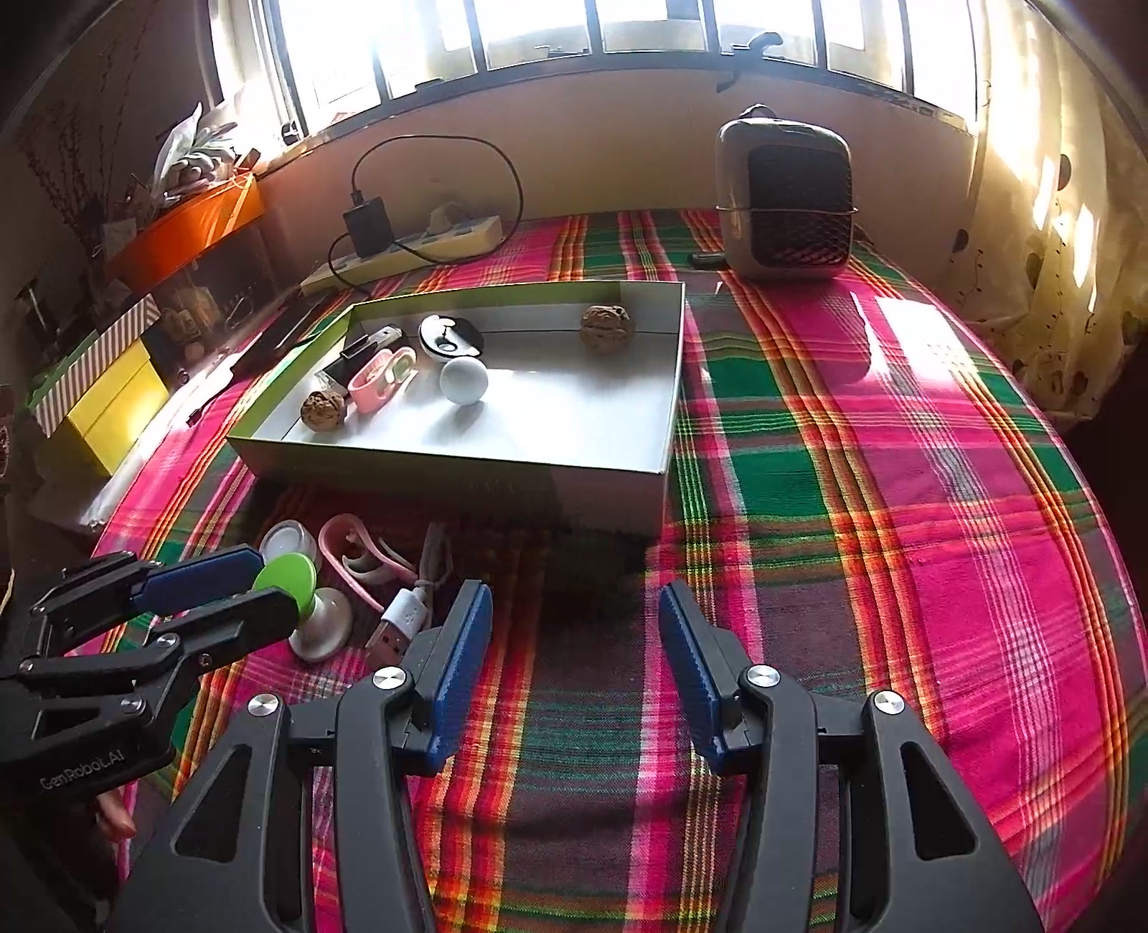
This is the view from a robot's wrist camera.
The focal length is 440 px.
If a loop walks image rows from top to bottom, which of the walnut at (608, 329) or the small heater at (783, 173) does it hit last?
the walnut
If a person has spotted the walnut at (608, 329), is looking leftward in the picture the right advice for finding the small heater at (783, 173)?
no
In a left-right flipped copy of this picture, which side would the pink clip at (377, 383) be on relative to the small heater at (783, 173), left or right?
right
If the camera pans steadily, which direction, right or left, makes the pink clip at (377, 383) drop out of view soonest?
right
